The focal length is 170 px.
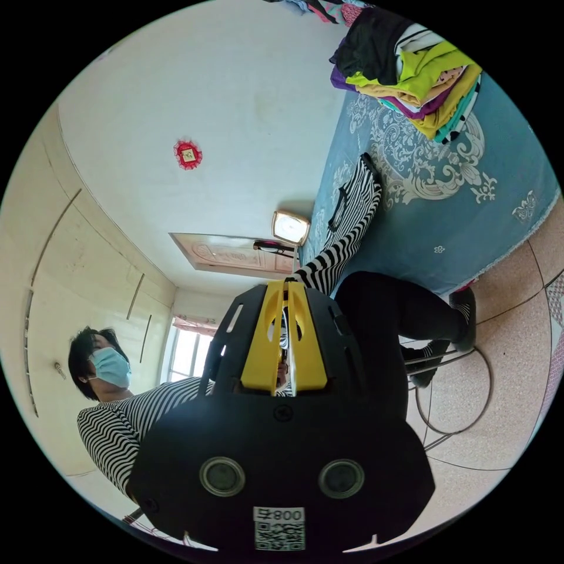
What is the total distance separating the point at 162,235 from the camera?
2028mm

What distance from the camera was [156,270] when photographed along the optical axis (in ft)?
9.84

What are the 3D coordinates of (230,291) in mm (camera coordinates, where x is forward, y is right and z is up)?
(3773, -1283, -142)

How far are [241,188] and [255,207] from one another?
0.26 m

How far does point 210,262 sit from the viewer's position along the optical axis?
2.84m

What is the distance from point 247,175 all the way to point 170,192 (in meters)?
0.90

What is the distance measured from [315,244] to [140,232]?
8.733 ft

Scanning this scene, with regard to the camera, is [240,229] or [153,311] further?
[153,311]

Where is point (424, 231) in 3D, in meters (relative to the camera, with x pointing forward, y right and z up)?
(0.246, 0.279, 0.108)

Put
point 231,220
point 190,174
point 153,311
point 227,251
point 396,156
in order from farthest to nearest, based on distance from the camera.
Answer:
point 153,311
point 227,251
point 231,220
point 190,174
point 396,156

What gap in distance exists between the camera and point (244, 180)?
1.25m

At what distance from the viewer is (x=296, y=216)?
1498 millimetres

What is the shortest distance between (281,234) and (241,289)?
2.08 metres

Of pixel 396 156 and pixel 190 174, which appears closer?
pixel 396 156

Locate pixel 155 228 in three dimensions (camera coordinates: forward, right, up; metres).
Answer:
(1.859, -1.840, 0.822)

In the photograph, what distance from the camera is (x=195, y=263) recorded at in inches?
113.09

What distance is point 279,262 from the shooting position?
2.58 m

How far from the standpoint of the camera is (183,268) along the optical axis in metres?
2.97

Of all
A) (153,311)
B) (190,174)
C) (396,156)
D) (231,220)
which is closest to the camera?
(396,156)

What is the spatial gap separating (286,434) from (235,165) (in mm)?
1541

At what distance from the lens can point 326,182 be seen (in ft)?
3.28

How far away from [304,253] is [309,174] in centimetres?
79.1

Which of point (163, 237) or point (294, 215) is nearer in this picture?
point (294, 215)
